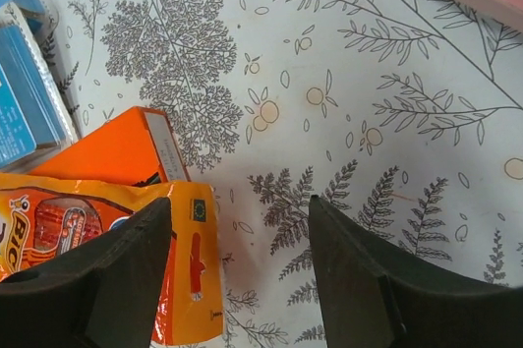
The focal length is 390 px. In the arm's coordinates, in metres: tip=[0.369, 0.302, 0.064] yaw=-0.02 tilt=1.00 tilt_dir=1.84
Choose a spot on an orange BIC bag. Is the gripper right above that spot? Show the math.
Orange BIC bag: at (8, 223)
Going straight down, the gripper lands at: (279, 200)
Gap right in the image ~ -0.143 m
Gap up in the image ~ -0.014 m
Image right, in the arm's axes = (cos(yaw), sin(yaw)) = (cos(-0.02), sin(-0.02)) = (1.000, -0.020)
Image up, in the arm's axes = (-sin(yaw), cos(yaw)) = (0.020, 1.000)
Move = gap right * image right + gap up * image up = -0.143 * (1.000, -0.020) + (-0.014) * (0.020, 1.000) = (-0.143, -0.011) m
New position = tip + move = (0.369, 0.302) + (-0.143, -0.011) = (0.226, 0.291) m
Length of the move = sqrt((-0.143)**2 + (-0.011)**2) = 0.143 m
Lined up (within 0.02 m)? 0.143 >= 0.02, so no
